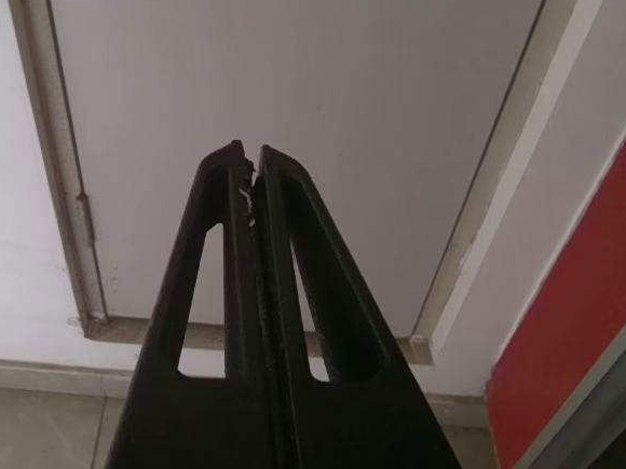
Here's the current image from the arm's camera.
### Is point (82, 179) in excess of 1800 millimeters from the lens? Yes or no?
No.

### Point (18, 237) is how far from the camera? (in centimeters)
Its depth is about 93 centimeters.

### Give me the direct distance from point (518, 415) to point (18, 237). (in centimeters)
The distance is about 74 centimeters.

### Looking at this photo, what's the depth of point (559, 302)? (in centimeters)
Maybe 95 centimeters.

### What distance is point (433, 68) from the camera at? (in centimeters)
It's 78 centimeters away.

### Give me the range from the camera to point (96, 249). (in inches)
Approximately 39 inches.

